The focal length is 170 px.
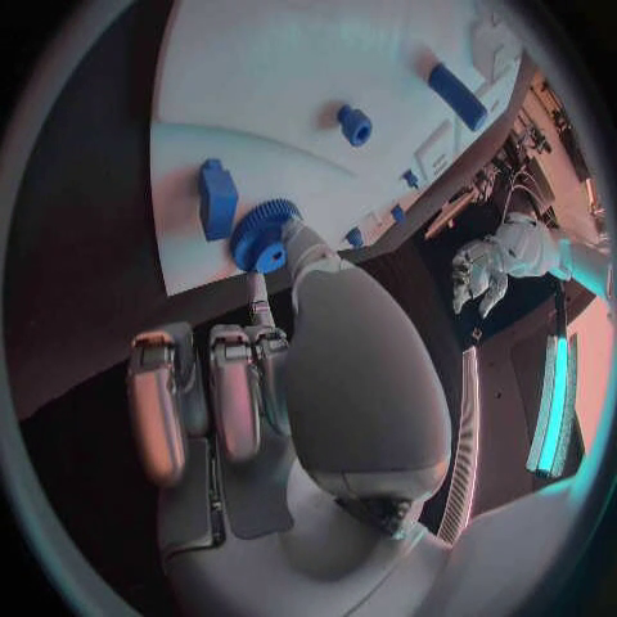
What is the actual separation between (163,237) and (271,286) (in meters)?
0.18

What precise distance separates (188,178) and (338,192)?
12.2 centimetres

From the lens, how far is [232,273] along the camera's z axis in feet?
0.51

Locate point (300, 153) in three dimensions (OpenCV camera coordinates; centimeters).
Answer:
(-0.2, -7.4, 8.8)

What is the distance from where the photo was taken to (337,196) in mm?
146

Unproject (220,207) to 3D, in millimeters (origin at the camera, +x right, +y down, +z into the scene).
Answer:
(-33, -33, 61)

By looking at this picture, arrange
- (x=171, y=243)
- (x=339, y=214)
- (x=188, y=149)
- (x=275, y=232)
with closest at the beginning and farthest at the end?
(x=188, y=149)
(x=171, y=243)
(x=275, y=232)
(x=339, y=214)

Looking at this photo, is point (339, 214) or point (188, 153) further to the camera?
point (339, 214)

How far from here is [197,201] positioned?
0.08 metres

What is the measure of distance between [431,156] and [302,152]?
6.92 inches

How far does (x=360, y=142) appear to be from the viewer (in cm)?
6.7

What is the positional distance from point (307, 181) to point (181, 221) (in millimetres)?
87

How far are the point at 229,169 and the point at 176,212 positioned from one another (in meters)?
0.04

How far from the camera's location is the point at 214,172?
0.06 metres

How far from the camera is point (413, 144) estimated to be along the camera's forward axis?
121 millimetres

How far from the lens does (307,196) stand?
12.6 cm

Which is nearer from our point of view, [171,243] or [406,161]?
[171,243]

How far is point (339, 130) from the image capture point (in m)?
0.07

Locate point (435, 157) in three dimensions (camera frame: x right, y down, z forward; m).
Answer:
(0.166, -0.152, 0.148)

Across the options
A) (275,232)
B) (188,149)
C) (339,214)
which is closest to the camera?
(188,149)

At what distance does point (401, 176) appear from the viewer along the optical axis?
17.1 centimetres

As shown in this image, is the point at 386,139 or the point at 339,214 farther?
the point at 339,214

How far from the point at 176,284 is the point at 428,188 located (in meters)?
0.42
